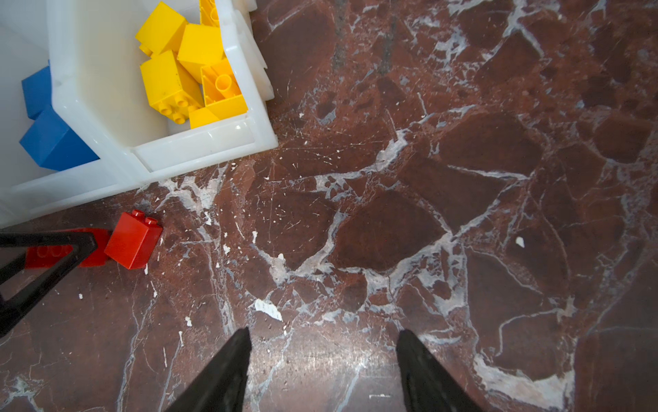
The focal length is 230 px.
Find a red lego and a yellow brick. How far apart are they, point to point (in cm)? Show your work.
Red lego: pixel (135, 235), depth ≈ 20.4 cm
Yellow brick: pixel (158, 36), depth ≈ 19.9 cm
Difference in the image plane ≈ 16.2 cm
Depth difference = 20.4 − 19.9 = 0.5 cm
Distance = √(difference in the image plane² + depth difference²) = √(16.2² + 0.5²) = 16.2 cm
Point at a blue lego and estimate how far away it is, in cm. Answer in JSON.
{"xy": [53, 145], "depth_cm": 18.3}
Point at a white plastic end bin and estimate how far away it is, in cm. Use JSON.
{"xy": [147, 149], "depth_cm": 17.5}
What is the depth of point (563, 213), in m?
0.171
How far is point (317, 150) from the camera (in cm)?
20.4
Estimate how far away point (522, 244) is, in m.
0.172
